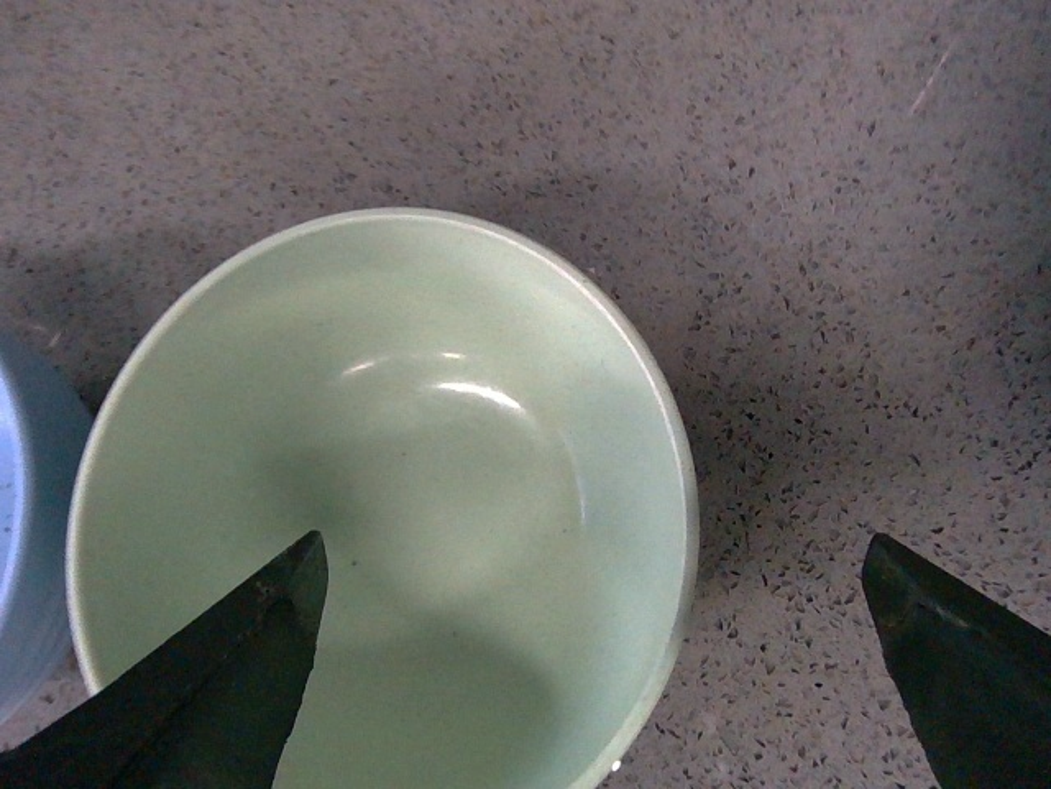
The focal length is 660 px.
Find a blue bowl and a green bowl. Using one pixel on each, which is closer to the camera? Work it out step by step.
Blue bowl: at (45, 423), depth ≈ 15.4 cm
Green bowl: at (399, 382), depth ≈ 17.9 cm
Comparison: 15.4 < 17.9
Closer: blue bowl
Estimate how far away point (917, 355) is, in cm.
16.9
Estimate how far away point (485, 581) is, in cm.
17.4
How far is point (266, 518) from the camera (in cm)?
17.5
